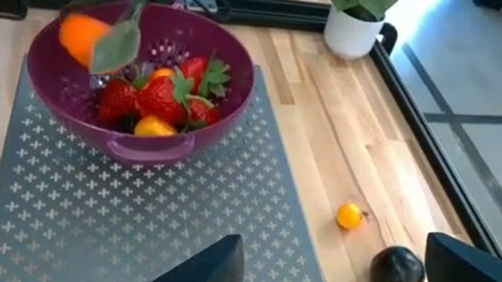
Judging by the image, how wide do you think the green leaf is?
2.4 cm

how long the green leaf is?
3.6 cm

